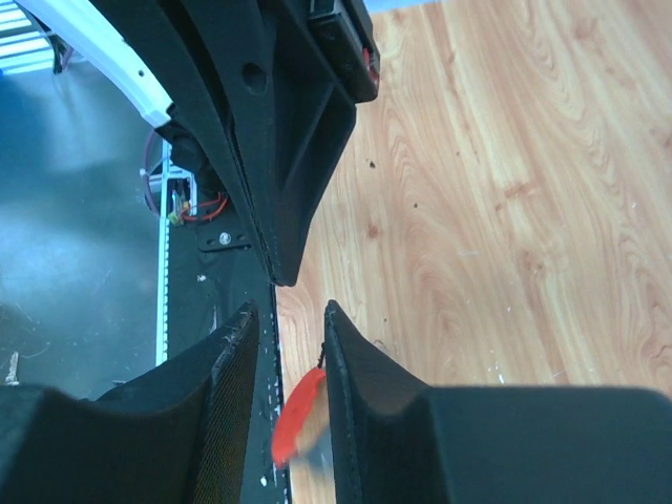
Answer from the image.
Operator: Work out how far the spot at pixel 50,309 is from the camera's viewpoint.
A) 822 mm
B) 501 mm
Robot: B
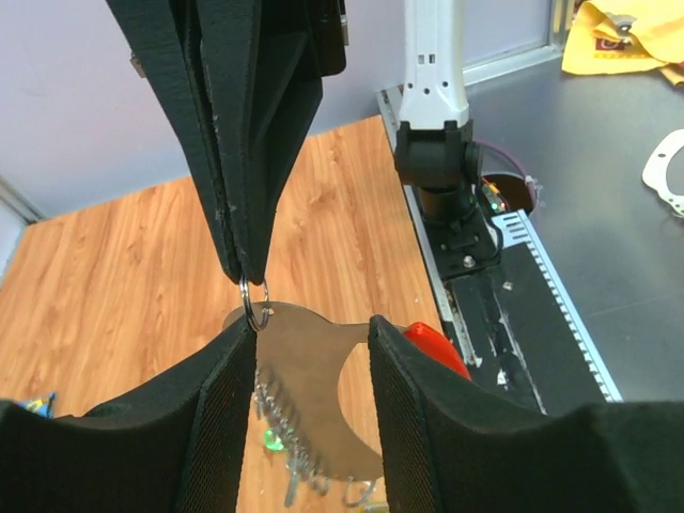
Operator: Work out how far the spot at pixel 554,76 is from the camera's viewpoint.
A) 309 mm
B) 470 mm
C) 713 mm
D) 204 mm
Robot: C
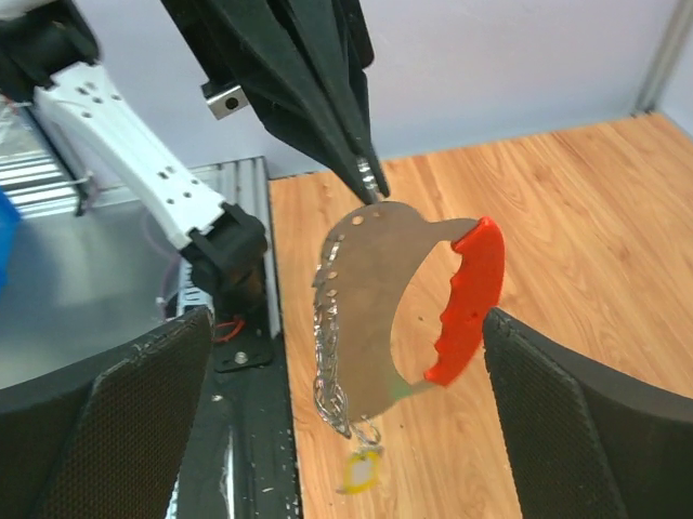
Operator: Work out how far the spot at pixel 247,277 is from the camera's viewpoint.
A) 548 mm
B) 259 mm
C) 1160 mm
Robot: A
